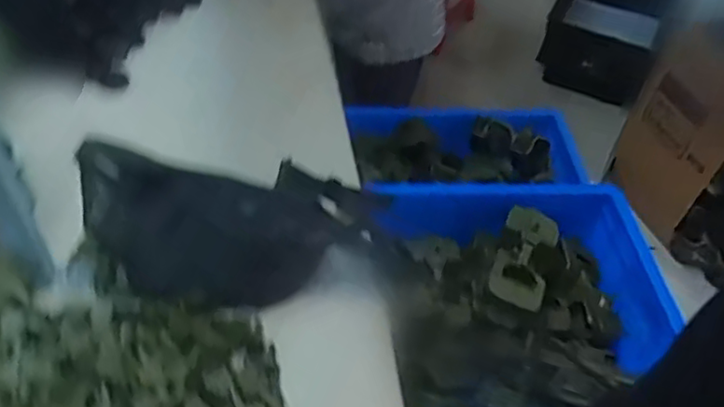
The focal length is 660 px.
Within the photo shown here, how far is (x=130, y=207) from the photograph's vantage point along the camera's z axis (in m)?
0.66

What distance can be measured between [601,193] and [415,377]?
405mm

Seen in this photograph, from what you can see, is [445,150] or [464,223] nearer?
[464,223]

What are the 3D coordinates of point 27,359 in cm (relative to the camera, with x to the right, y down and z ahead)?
(-28.9, 13.5, 57.0)

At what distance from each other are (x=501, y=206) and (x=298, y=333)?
0.44 metres

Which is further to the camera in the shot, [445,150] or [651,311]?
[445,150]

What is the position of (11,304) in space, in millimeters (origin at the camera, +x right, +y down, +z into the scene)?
(-332, 96, 624)

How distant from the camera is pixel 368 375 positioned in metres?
0.68

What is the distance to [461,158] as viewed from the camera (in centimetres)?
135.2

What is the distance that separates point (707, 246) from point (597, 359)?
38.16 inches

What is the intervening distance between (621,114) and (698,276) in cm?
74.7

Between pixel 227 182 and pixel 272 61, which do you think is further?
pixel 272 61

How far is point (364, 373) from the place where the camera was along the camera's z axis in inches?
26.90

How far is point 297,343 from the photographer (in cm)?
67.4

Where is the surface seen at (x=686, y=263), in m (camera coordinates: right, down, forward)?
(0.814, 0.151, 1.655)

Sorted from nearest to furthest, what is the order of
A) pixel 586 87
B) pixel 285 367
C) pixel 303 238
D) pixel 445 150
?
pixel 285 367 < pixel 303 238 < pixel 445 150 < pixel 586 87

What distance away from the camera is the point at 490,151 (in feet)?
4.49

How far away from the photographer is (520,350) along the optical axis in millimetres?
883

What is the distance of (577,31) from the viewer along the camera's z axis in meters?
2.00

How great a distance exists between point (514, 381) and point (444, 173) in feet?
1.50

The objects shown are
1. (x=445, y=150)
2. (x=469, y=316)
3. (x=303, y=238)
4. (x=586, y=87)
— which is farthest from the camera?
(x=586, y=87)

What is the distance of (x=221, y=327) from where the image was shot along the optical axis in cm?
66.5

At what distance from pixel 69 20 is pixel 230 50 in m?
0.24
